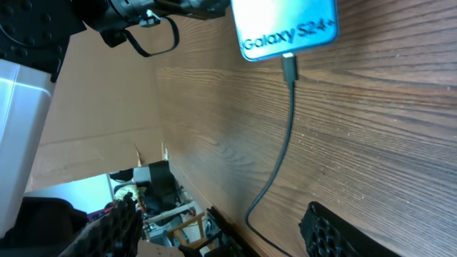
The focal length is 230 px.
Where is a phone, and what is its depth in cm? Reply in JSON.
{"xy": [283, 26], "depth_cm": 17.8}
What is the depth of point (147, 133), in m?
0.908
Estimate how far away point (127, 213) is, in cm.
8.1
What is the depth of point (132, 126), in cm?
87.6
